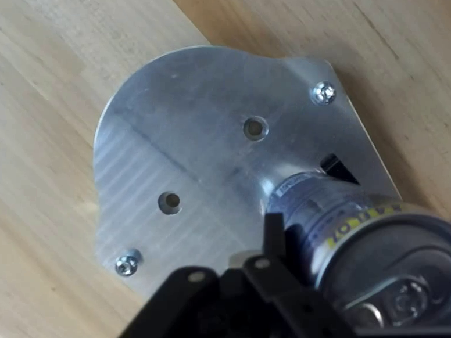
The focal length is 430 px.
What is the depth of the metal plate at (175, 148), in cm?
26.4
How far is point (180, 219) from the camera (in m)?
0.27
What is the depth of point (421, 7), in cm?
27.9
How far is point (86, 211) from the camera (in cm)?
28.5
